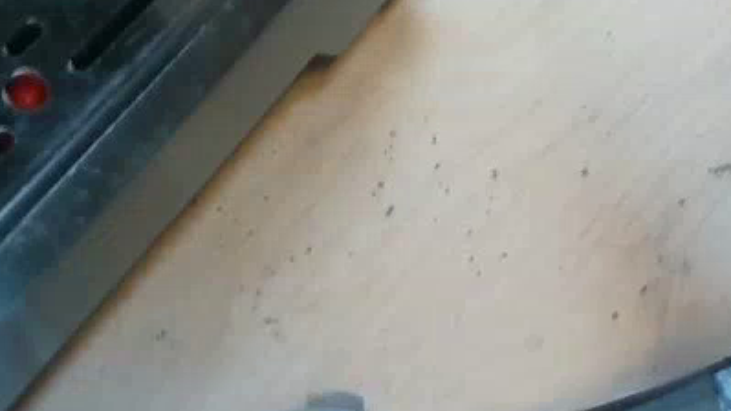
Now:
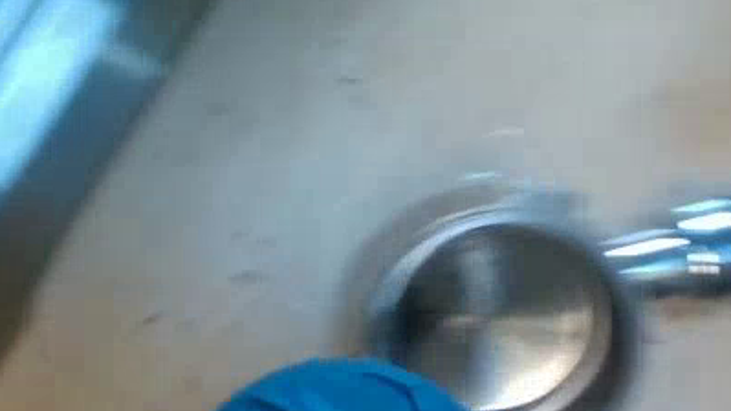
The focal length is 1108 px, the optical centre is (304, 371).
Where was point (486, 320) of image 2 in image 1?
out of view
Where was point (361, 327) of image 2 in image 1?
out of view
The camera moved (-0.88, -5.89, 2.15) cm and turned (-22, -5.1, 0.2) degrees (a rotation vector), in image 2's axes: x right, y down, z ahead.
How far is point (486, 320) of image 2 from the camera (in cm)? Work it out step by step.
In image 1: out of view, so can't triangulate
Depth ≈ 26.2 cm
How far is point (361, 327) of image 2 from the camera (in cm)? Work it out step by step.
In image 1: out of view, so can't triangulate
Depth ≈ 26.7 cm
